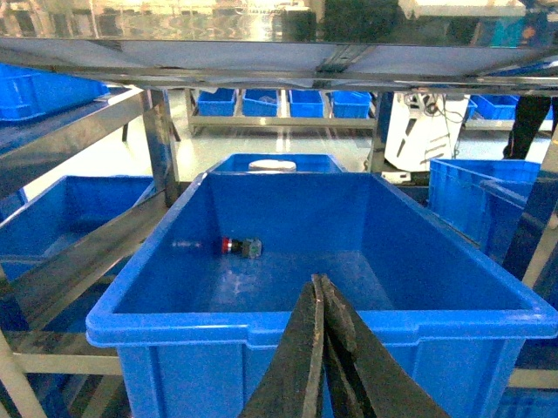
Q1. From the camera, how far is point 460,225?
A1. Looks like 92.3 centimeters.

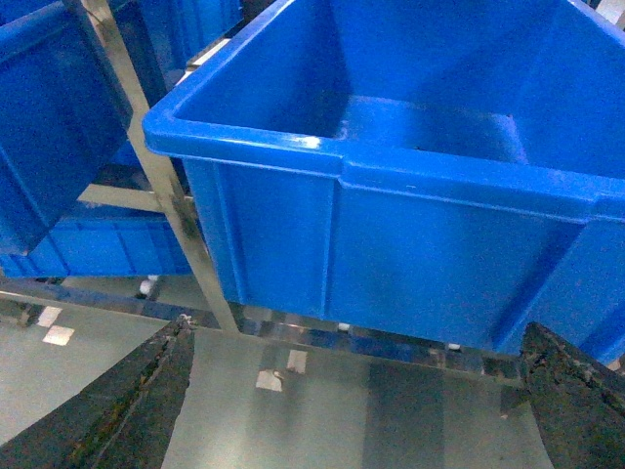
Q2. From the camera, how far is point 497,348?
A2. Looks like 29.1 centimeters.

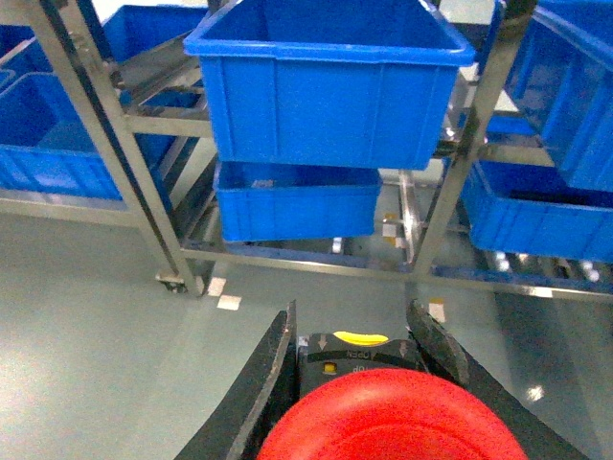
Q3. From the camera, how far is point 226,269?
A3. Looks like 131.7 centimeters.

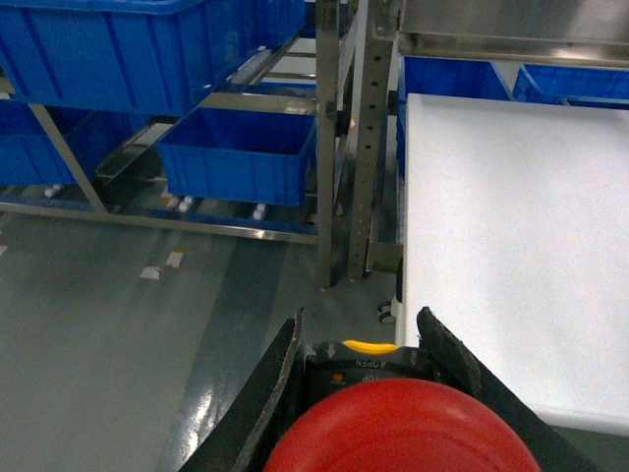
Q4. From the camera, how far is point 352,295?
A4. Looks like 127.3 centimeters.

